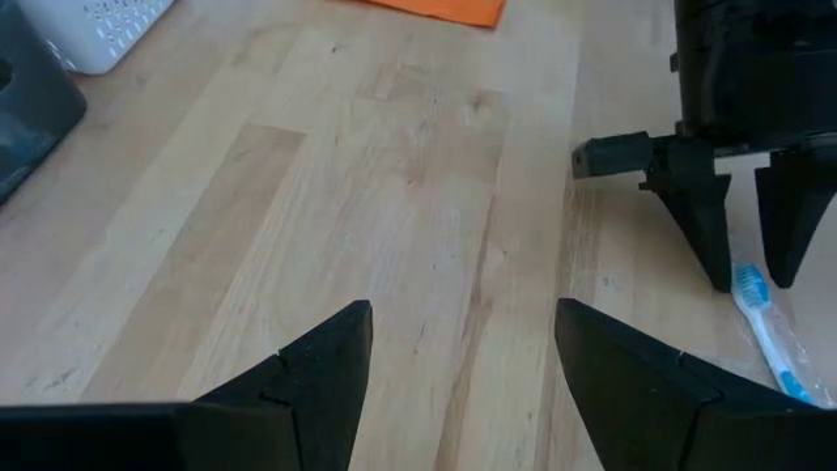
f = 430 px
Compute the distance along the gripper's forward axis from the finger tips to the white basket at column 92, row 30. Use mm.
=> Roughly 240 millimeters ahead of the tips.
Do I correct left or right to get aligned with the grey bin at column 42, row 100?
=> It's left for the grey bin at column 42, row 100.
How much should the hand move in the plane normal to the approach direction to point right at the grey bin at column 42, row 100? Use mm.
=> Go 260 millimeters left and 48 millimeters up.
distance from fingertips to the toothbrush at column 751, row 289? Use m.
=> It measures 0.224 meters.
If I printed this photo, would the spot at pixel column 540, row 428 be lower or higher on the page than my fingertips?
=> In the photo, the spot at pixel column 540, row 428 appears lower than the fingertips.
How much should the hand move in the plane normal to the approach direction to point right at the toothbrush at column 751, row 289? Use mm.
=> You'd move 180 millimeters right and 54 millimeters down.
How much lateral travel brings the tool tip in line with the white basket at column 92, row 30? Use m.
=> From here, 0.250 meters left.
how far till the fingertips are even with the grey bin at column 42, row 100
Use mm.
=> Around 193 millimeters forward.
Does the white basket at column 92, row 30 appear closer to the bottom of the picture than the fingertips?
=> No.
